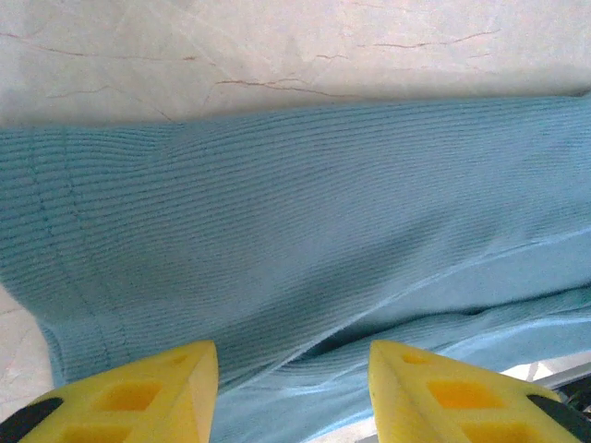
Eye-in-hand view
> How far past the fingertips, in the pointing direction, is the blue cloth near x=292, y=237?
Around 3.2 cm
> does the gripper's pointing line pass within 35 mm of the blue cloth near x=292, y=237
Yes
